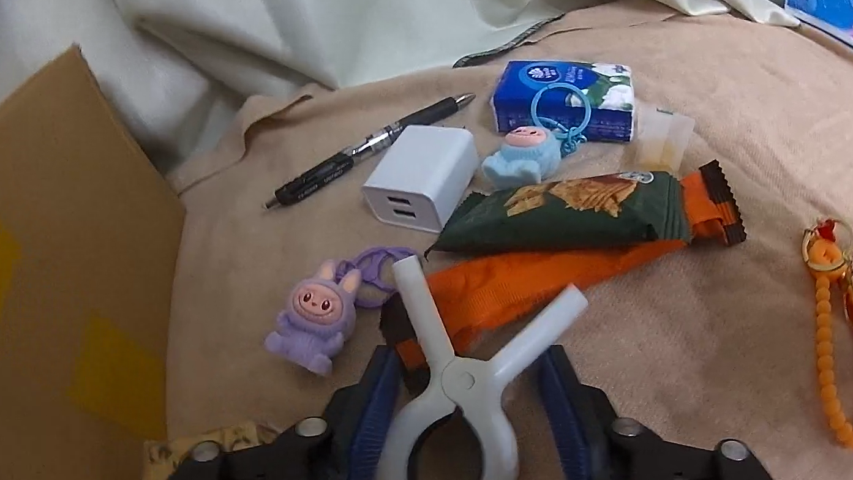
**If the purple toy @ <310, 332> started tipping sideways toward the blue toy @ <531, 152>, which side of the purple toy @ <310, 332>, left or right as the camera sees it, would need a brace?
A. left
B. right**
B

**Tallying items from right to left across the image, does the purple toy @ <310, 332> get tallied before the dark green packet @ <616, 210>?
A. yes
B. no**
B

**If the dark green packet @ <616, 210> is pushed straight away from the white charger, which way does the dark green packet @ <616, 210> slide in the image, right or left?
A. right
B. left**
A

